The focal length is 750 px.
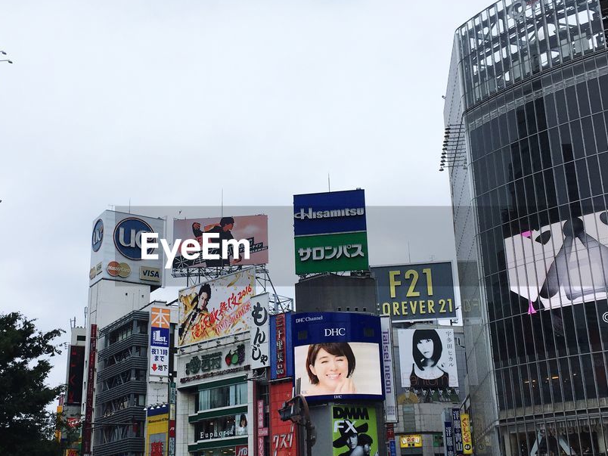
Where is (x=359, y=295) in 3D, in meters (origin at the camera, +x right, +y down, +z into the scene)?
(5.32, 6.51, 72.43)

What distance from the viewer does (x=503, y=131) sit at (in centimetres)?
6795

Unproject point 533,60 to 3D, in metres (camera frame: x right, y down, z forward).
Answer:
(19.96, -14.62, 66.98)

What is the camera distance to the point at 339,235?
72.5 meters

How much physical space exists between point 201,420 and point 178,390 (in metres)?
4.11

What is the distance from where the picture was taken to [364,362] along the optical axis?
63.8 m

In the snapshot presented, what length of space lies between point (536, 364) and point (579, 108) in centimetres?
2130

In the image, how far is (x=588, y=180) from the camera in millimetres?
61752

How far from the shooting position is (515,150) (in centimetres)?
6663

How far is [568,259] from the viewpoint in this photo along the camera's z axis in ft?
202

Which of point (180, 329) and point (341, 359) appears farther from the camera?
point (180, 329)

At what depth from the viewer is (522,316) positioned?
6343 centimetres

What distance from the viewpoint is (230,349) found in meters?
70.2

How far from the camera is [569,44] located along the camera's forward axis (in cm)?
6495

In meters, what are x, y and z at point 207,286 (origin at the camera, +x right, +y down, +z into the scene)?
(-9.63, 5.89, 74.00)

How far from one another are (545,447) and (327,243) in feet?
86.5

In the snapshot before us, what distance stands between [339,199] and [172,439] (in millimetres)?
29397

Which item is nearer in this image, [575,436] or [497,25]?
[575,436]

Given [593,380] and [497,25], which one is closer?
[593,380]

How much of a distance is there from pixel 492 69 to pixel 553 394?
29426mm

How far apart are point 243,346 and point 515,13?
3888 cm
